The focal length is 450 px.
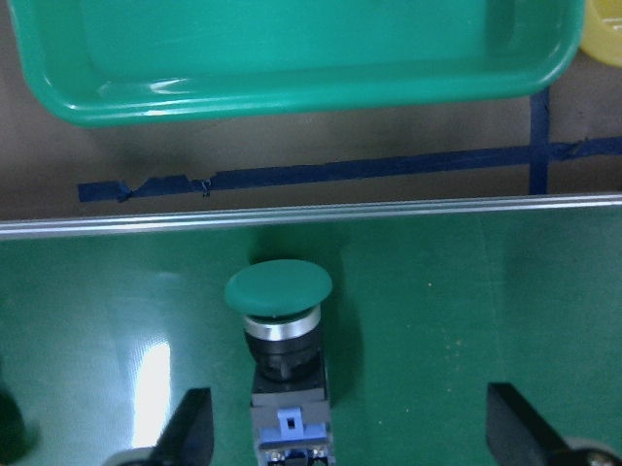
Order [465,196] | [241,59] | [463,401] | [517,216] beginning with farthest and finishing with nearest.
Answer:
[465,196]
[241,59]
[463,401]
[517,216]

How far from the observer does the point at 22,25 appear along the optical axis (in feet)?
0.657

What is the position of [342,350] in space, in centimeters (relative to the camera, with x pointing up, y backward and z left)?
(-5.2, -19.7, -1.3)

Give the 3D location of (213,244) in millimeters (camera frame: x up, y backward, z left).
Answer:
(-5, -184, 40)

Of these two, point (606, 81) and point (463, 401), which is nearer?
point (463, 401)

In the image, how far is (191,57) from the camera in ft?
0.737

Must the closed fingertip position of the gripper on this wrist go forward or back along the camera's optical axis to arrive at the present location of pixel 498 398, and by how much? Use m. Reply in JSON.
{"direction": "back", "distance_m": 0.025}

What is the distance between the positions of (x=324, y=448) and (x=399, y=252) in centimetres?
8.2

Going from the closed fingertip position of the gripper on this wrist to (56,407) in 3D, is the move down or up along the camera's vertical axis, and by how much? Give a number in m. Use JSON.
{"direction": "down", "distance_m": 0.020}

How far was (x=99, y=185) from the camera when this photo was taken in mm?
243

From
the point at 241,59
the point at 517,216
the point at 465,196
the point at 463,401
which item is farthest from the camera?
the point at 465,196

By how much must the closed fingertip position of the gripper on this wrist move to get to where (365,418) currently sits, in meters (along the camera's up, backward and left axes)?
(-0.027, -0.045, -0.012)

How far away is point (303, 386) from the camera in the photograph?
170mm

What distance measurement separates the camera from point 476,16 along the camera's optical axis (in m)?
0.220

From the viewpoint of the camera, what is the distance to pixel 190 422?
0.122 meters

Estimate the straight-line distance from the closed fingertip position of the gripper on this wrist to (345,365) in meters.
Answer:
0.039

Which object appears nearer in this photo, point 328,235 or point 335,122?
point 328,235

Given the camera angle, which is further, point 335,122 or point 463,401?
point 335,122

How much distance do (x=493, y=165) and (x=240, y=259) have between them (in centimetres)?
14.8

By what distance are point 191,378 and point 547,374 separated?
6.22 inches

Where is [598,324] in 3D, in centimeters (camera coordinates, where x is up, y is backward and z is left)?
(-4.0, -19.6, -12.4)

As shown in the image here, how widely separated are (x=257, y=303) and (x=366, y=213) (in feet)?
0.183

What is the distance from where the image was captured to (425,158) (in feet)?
0.796

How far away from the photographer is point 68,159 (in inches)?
9.42

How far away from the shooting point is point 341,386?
0.201m

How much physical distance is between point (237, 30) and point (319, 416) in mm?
181

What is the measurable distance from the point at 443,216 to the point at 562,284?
60 mm
